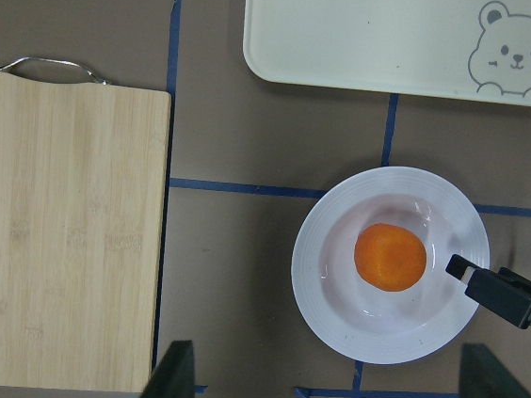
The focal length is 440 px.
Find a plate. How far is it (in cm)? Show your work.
Pixel: (374, 326)
Endpoints: (363, 360), (414, 168)
Size in pixels = √((414 - 363)² + (360 - 168)²) = 199 px
True size ≈ 22.2 cm
Depth = focal length · true size / size in pixels = 440 · 22.2 / 199 = 49.1 cm
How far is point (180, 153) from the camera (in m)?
0.470
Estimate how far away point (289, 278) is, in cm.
50.4
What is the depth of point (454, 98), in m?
0.487
